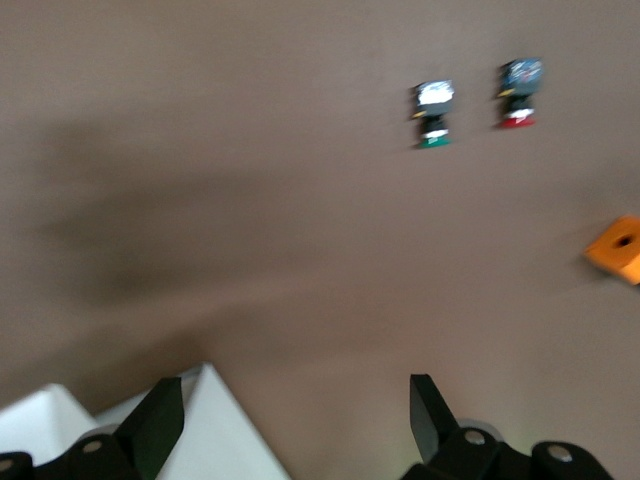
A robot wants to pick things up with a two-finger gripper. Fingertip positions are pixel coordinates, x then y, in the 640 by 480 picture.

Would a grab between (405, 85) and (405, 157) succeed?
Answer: No

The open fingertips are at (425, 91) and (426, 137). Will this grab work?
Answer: No

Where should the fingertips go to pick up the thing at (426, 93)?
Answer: [[406, 116], [450, 113]]

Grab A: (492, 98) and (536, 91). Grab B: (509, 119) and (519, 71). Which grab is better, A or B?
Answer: A

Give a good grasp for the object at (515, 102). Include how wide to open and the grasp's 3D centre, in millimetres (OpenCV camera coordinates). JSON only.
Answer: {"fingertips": [[492, 95], [535, 95]], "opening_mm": 57, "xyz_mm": [245, -187, 491]}

